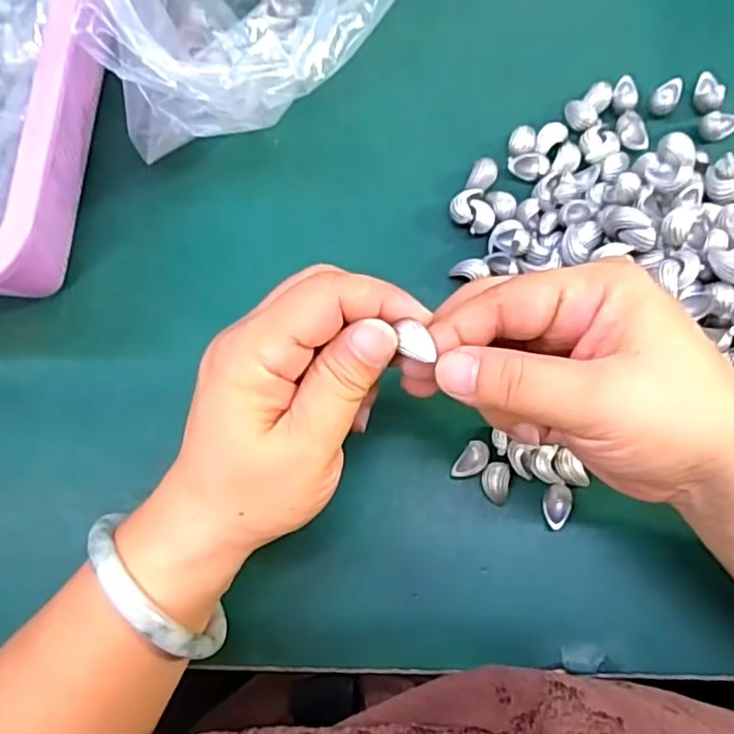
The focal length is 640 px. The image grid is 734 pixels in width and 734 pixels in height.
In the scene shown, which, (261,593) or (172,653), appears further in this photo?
(261,593)

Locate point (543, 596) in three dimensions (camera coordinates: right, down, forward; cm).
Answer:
(8.0, 10.5, 28.3)

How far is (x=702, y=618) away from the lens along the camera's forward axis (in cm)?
27.0

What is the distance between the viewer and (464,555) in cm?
29.3

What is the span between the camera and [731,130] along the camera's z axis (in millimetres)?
334

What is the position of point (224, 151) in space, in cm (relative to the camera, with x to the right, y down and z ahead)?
(-7.9, -11.6, 36.9)

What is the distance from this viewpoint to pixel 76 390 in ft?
1.094

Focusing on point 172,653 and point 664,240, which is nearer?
point 172,653

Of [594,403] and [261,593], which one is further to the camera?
[261,593]

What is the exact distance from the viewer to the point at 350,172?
360 millimetres

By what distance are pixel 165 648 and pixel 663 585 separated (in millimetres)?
212

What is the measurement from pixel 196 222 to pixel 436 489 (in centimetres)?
19.4

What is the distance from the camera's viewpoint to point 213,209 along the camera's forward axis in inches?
14.27

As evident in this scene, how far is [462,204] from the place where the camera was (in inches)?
13.06

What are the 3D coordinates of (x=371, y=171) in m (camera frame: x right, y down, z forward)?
(0.002, -0.102, 0.358)

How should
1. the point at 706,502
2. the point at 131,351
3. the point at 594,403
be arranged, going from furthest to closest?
1. the point at 131,351
2. the point at 706,502
3. the point at 594,403

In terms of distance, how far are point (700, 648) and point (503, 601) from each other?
3.34 inches

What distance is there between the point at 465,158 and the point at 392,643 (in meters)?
0.247

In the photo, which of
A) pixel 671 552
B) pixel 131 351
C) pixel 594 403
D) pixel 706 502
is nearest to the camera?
pixel 594 403

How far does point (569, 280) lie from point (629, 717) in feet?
0.464

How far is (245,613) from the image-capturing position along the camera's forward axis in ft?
0.956

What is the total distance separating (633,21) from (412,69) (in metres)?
0.119

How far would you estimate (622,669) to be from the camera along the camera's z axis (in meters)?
0.273
